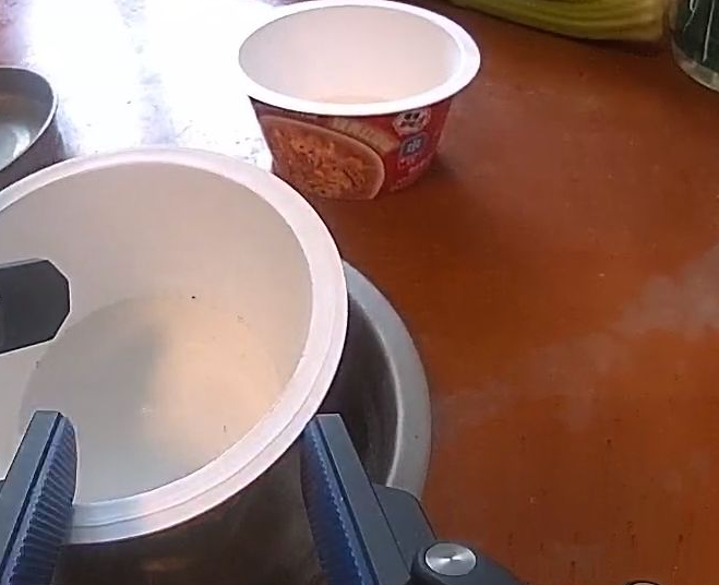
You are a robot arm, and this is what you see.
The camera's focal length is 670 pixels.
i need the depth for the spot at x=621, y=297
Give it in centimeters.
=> 24.5 cm.
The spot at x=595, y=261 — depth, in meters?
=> 0.257 m.
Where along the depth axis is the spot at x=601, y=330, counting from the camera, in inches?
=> 9.2 in.
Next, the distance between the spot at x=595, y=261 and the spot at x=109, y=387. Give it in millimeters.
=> 187 mm.
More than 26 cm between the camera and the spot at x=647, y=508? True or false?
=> False.
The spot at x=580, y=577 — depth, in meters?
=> 0.172 m.
